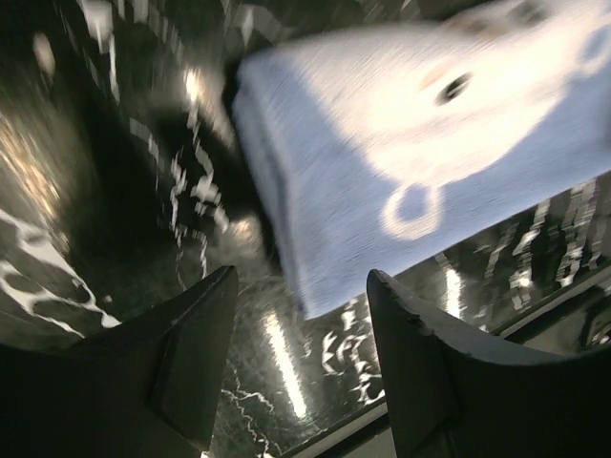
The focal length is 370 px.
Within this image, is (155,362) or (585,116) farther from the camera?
(585,116)

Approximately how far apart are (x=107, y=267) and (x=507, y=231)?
25.8 cm

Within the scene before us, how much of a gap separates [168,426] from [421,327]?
0.199 ft

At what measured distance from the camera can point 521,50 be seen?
17.4cm

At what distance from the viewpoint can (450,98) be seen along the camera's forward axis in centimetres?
17.1

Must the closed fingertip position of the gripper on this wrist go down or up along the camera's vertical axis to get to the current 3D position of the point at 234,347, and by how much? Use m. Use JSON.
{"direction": "down", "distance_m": 0.043}

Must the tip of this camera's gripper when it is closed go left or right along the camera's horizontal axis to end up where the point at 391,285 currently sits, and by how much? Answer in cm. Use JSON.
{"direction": "right", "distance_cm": 3.0}

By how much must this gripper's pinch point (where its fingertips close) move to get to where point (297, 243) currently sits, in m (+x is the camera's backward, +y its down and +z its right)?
(-0.014, -0.014, -0.002)

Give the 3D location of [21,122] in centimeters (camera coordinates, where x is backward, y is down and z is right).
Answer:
(-12.6, -3.8, -9.8)

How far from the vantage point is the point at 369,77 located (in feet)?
0.479

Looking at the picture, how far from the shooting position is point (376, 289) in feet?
0.442

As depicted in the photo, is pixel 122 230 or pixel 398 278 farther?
pixel 398 278

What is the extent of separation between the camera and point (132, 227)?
6.11 inches

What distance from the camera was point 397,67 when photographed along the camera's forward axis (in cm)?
14.9

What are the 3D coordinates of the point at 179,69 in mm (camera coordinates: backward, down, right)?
(-141, -62, -49)

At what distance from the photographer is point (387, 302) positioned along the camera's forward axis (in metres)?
0.116

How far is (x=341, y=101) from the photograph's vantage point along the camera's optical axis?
0.476 feet

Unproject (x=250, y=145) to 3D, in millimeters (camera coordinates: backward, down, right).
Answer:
(-151, -35, -23)

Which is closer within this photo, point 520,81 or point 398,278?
point 520,81

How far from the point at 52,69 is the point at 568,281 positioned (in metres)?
0.407

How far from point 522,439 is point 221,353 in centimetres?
9.8

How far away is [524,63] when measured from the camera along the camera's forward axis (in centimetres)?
18.0

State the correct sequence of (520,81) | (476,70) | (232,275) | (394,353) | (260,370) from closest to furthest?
(394,353) → (232,275) → (476,70) → (520,81) → (260,370)

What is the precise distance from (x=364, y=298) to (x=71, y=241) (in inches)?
6.23

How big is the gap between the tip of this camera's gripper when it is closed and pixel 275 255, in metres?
0.045

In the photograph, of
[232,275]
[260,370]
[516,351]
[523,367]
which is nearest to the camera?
[523,367]

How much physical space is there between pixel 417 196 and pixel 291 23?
101 mm
